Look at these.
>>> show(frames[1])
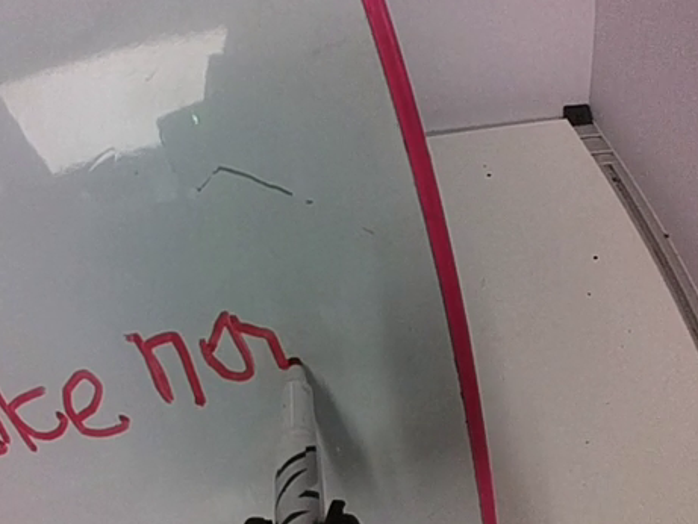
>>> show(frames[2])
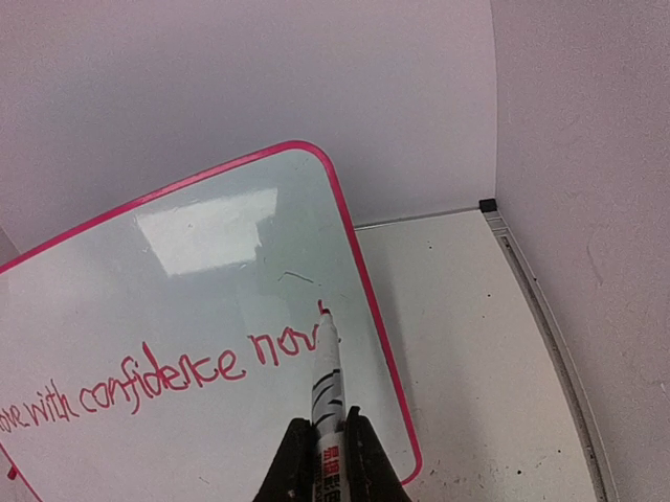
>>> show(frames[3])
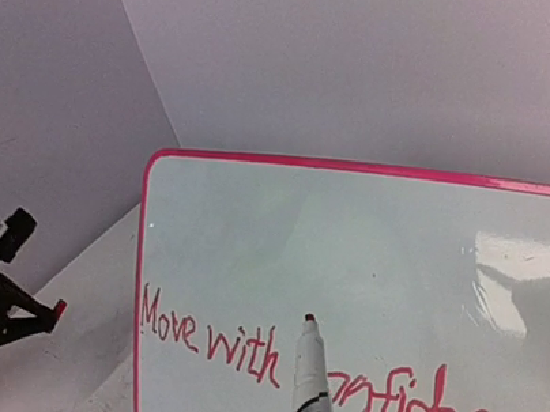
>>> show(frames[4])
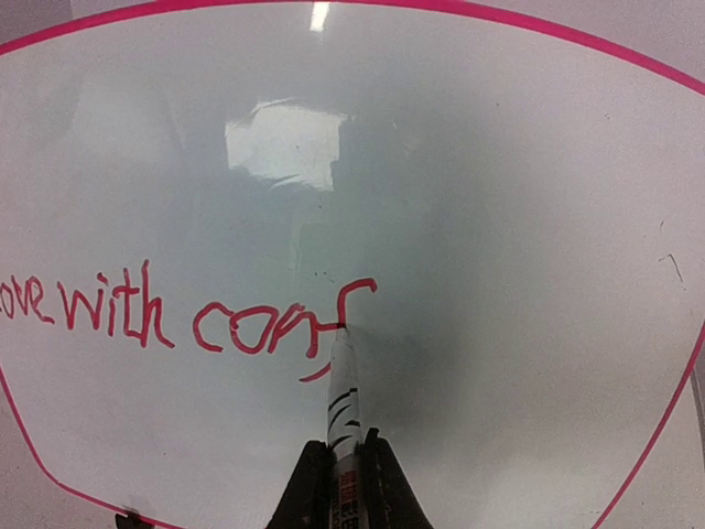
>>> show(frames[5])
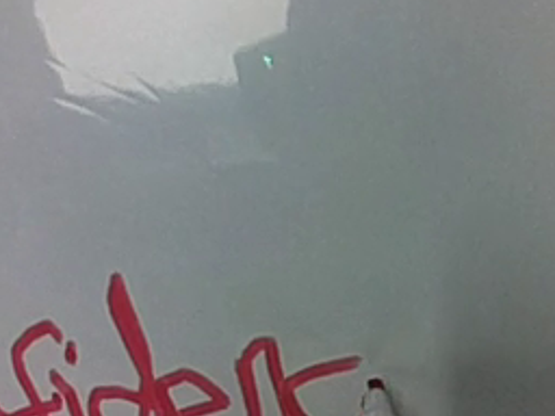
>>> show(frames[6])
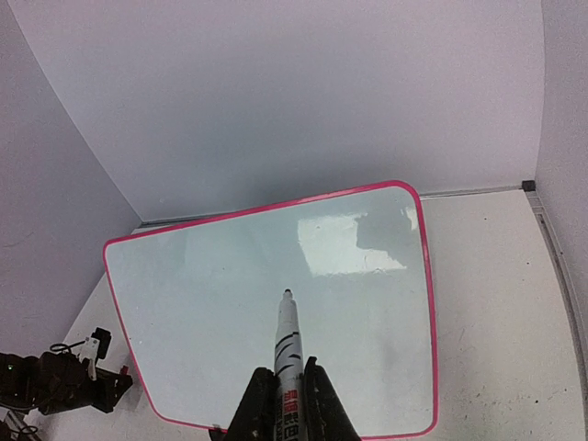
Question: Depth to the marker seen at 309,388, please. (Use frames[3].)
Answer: 110 mm

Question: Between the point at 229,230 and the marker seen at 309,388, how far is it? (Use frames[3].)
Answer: 200 mm

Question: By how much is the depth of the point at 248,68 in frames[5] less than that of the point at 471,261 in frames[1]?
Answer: 230 mm

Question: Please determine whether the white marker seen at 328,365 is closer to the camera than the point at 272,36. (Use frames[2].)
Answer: yes

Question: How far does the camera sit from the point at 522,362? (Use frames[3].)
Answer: 191 mm

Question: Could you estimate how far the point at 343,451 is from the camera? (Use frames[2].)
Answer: 74 mm

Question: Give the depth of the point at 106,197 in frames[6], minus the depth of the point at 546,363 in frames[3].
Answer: 730 mm

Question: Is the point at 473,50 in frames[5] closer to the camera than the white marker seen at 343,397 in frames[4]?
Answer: no

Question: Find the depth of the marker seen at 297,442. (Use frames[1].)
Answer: 114 mm

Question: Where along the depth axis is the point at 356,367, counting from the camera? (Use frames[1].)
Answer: 166 mm

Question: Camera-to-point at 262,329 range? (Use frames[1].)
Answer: 157 mm

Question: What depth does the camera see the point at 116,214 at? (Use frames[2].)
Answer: 215 mm

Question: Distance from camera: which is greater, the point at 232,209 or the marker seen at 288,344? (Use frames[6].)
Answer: the point at 232,209

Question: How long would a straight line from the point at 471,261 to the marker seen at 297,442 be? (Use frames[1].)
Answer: 290 mm

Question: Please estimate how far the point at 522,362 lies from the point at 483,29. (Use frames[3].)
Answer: 440 mm

